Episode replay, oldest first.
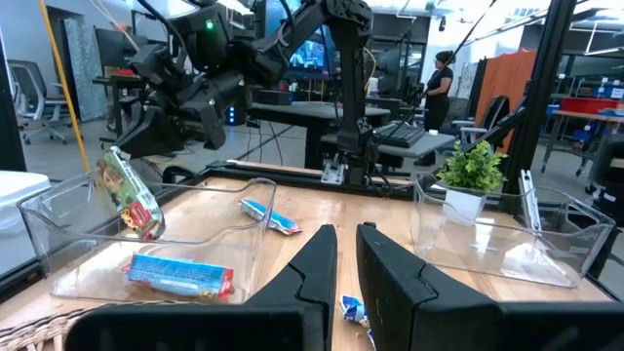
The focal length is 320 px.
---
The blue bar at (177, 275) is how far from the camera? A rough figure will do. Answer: about 360 mm
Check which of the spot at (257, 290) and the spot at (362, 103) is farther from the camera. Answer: the spot at (362, 103)
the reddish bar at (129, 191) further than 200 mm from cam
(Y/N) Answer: Y
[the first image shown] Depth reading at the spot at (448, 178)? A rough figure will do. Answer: about 648 mm
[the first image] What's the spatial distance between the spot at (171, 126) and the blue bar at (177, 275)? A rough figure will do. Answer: about 175 mm
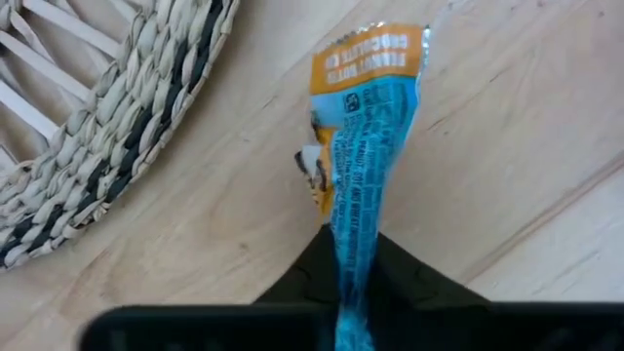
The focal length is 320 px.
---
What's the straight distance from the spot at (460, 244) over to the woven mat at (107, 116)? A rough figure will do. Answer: about 131 mm
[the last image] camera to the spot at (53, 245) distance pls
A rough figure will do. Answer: about 111 mm
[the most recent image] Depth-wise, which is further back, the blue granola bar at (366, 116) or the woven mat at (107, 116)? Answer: the woven mat
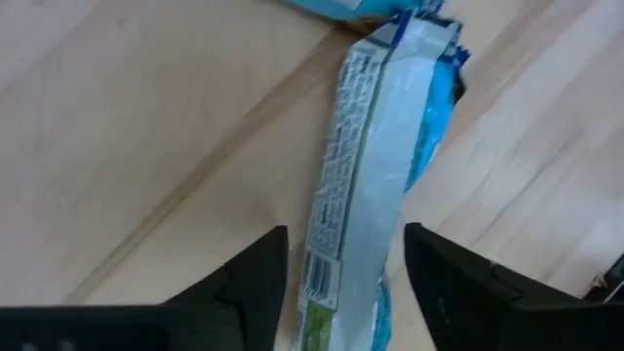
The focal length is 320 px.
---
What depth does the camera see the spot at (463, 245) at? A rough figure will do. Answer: about 163 mm
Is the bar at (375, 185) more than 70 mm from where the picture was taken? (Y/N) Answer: Y
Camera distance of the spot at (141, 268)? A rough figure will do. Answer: about 106 mm
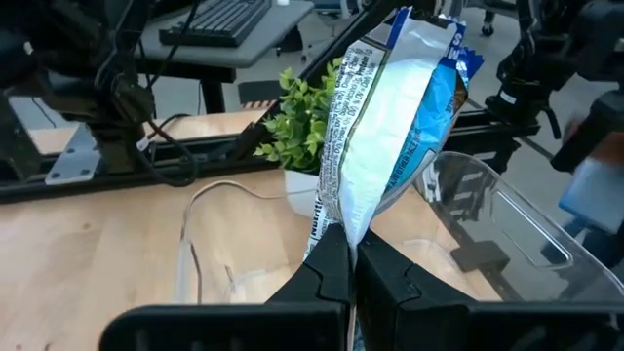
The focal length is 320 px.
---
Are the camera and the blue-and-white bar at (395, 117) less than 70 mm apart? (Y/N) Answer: N
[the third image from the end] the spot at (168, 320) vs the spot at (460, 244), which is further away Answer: the spot at (460, 244)
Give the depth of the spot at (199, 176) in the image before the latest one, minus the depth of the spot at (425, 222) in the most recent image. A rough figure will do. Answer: -264 mm
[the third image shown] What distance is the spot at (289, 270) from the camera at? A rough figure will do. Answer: about 127 mm
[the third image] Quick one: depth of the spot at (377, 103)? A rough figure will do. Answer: about 90 mm
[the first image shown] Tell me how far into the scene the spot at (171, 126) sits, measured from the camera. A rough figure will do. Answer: about 377 mm
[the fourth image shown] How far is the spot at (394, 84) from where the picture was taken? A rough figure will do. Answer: about 100 mm
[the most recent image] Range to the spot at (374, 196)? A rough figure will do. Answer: about 95 mm
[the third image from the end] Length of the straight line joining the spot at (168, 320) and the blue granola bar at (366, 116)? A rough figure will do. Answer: about 60 mm
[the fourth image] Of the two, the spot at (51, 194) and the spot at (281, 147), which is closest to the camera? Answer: the spot at (281, 147)
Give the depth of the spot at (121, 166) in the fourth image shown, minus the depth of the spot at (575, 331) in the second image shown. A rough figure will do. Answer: 352 mm
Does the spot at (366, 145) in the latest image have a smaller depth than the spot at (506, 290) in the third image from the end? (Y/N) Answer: Y
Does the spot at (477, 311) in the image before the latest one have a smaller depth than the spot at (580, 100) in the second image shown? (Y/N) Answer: Y
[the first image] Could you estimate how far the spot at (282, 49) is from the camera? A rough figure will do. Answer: about 496 mm
